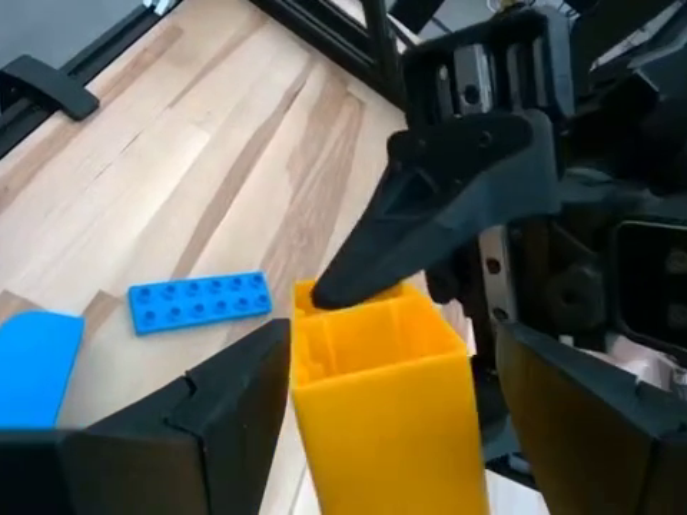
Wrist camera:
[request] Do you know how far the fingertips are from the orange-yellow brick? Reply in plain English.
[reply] Distance from the fingertips to the orange-yellow brick: 2.8 cm.
